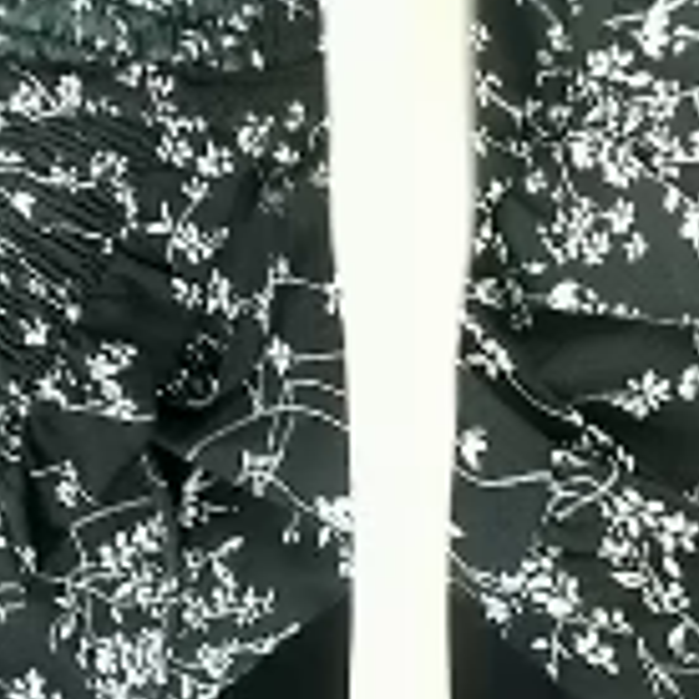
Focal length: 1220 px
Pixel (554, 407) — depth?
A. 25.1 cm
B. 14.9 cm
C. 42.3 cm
A
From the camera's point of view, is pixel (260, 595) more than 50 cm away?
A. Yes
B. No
B
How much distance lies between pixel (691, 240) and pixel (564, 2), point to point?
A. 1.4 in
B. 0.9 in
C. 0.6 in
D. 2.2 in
D
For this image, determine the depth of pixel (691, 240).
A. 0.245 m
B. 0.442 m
A
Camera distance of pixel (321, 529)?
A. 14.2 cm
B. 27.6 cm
B
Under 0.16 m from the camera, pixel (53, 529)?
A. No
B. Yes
A
